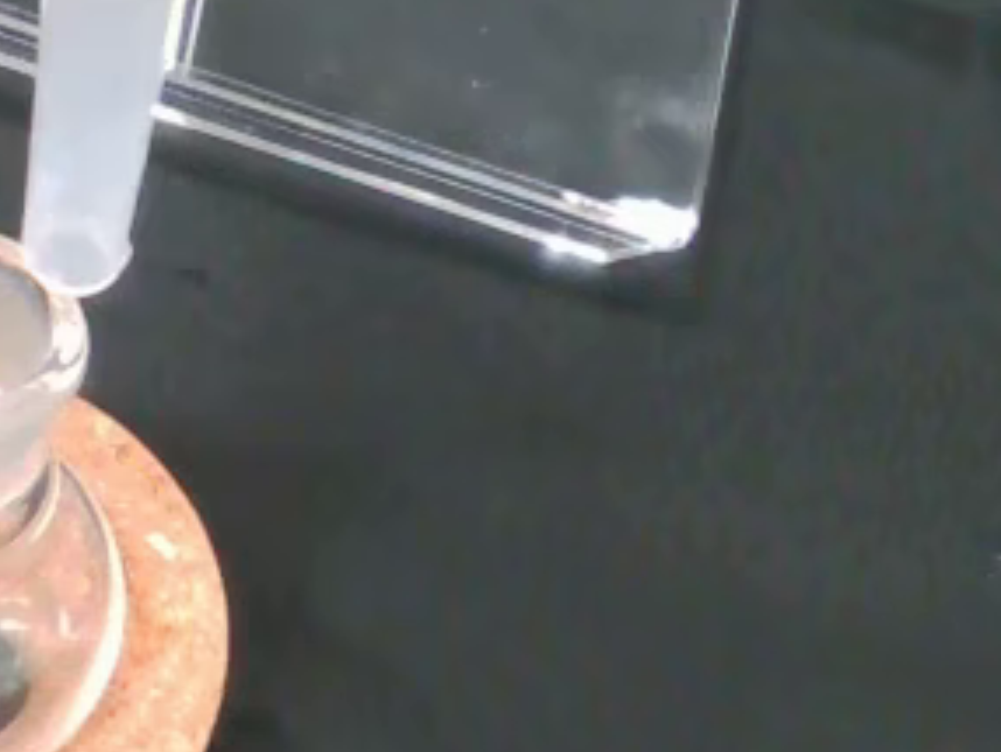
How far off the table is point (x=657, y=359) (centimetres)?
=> around 0 cm
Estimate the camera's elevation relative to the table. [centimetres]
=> around 28 cm
